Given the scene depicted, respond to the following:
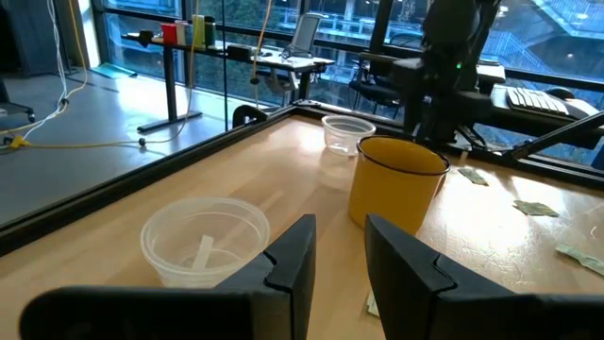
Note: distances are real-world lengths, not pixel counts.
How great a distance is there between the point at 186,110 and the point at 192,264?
3.203 metres

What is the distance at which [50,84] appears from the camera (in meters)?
3.473

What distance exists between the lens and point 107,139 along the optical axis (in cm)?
246.1

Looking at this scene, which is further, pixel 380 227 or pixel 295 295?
pixel 380 227

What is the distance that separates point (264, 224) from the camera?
0.934 ft

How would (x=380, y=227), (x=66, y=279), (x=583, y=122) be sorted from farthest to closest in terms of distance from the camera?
(x=583, y=122) > (x=66, y=279) > (x=380, y=227)

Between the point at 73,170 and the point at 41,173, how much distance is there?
160mm

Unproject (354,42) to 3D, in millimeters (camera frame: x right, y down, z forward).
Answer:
(491, -1286, 3016)

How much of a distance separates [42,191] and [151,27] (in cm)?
278.3

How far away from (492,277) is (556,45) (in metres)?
2.992

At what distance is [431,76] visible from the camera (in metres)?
0.459

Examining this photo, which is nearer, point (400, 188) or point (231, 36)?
point (400, 188)

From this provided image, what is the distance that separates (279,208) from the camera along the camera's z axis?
1.333 ft

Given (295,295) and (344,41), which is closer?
(295,295)

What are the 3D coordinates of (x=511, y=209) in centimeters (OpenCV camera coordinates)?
(33.4, 5.8, 48.7)

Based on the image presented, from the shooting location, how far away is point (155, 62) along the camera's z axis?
3.938 m

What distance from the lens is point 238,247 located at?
31.6 cm

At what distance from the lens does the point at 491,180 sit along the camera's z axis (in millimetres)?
578

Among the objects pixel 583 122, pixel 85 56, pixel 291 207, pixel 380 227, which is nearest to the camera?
pixel 380 227

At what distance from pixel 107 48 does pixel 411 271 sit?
5222mm

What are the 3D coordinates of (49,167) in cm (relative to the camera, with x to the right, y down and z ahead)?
(-167.8, -3.4, 198.5)

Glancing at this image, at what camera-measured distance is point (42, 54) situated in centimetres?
349.0

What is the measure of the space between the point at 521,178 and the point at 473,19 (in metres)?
0.379
